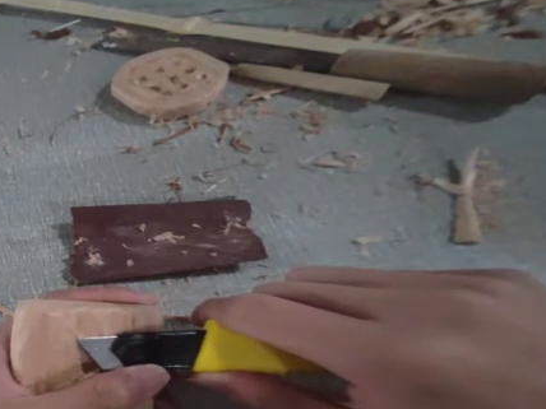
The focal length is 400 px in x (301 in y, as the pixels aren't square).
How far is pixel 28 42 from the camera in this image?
1.340 feet

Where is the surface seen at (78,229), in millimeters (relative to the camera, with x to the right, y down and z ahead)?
(-110, 13, 262)

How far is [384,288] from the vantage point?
0.607 ft

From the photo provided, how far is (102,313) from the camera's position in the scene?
0.16 m

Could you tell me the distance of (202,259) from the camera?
0.860ft

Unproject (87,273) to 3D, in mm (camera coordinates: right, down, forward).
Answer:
(-97, 50, 242)

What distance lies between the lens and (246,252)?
270 millimetres

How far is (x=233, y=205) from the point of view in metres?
0.30

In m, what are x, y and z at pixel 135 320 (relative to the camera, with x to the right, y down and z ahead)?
(-0.045, 0.060, 0.166)

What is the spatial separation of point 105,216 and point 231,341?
0.14m

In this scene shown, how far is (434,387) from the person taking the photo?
0.497ft

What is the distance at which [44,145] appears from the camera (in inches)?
12.64

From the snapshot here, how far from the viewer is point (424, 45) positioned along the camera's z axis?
0.42 meters
